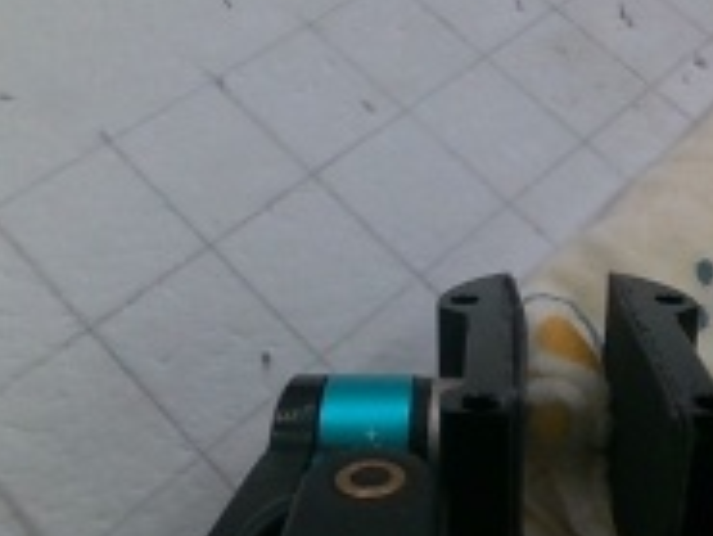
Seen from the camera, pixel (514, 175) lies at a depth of 5.2 inches.
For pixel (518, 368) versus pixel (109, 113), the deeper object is pixel (109, 113).
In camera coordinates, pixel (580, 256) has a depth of 4.1 inches.
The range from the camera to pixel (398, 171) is 5.2 inches.
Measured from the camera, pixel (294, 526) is 2.5 inches away.
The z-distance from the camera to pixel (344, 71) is 5.6 inches.
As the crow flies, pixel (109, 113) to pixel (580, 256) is 3.0 inches.
